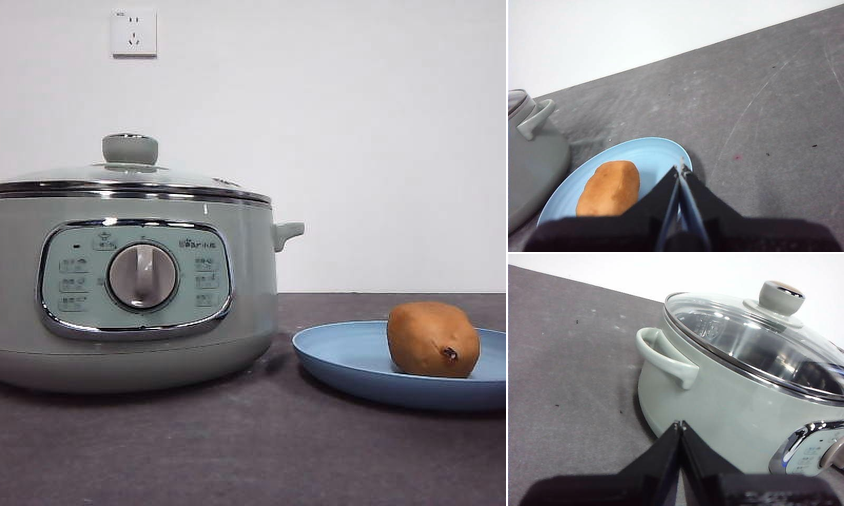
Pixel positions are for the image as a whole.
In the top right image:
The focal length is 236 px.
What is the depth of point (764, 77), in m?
0.450
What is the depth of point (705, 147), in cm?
34.0
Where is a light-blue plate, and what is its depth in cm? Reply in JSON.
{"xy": [649, 156], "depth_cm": 35.5}
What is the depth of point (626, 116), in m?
0.511
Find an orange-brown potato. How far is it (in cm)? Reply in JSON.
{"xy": [609, 189], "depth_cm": 25.2}
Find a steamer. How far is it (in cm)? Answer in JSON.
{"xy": [531, 157], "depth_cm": 31.8}
